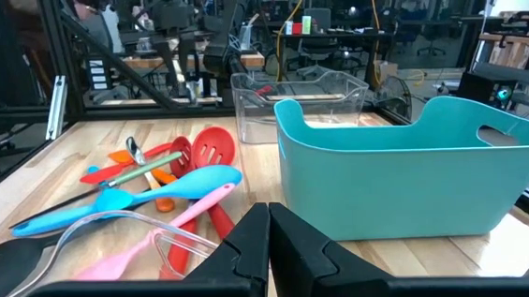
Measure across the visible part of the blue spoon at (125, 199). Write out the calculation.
Physical size ~ 25.6 cm
Edge pixels: (27, 222), (241, 173)
Apparent size = sqrt((241 - 27)**2 + (222 - 173)**2) = 220 px
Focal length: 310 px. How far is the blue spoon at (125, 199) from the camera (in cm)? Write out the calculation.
Depth = focal length * physical size / apparent size = 310 * 25.6 / 220 = 36.1 cm
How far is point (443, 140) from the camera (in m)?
0.438
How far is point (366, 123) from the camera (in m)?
0.692
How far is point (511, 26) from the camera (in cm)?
328.3
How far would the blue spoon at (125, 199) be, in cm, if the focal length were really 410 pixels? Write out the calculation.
Depth = focal length * physical size / apparent size = 410 * 25.6 / 220 = 47.7 cm
